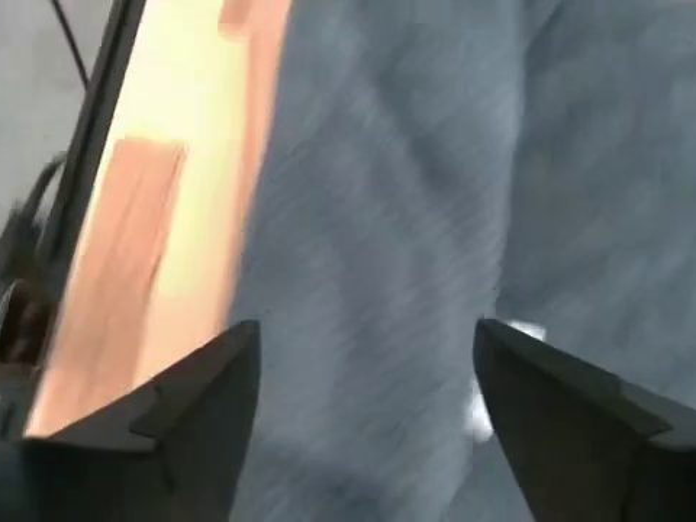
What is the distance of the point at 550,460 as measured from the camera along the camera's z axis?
0.079 metres

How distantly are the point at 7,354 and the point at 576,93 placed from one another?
1.133 feet

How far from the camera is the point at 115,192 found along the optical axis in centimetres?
27.9

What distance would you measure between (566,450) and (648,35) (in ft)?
1.078

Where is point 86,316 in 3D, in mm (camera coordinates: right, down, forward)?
(-148, 32, 261)

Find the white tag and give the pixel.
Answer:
(531, 332)

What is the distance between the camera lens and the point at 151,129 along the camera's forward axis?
0.951ft

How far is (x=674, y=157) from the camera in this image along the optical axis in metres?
0.288

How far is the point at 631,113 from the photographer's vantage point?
29.2 cm

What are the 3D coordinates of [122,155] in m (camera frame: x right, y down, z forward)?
(-0.139, -0.065, 0.284)

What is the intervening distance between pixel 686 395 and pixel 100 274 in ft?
1.103

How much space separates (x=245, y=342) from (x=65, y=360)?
217 millimetres

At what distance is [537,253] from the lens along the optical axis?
272mm

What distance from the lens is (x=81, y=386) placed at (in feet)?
0.827

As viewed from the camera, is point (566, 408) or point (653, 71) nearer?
point (566, 408)

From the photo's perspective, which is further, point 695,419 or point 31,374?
point 31,374

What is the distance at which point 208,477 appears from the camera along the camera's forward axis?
0.230 feet

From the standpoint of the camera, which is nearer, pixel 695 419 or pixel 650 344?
pixel 695 419
